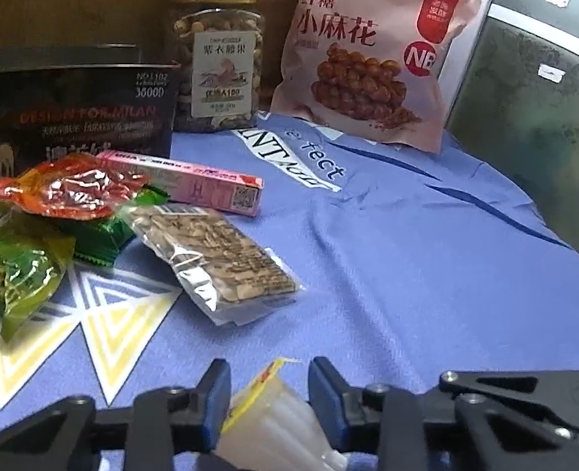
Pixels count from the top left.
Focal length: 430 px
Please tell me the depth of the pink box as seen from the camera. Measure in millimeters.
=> 278 millimeters
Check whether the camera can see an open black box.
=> Yes
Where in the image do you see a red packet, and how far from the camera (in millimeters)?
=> column 79, row 190, 219 millimeters
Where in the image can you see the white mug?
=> Not in frame
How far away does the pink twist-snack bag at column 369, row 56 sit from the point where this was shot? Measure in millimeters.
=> 454 millimeters
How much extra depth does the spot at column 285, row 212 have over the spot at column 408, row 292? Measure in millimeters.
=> 41 millimeters
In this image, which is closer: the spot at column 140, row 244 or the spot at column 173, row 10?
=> The spot at column 140, row 244
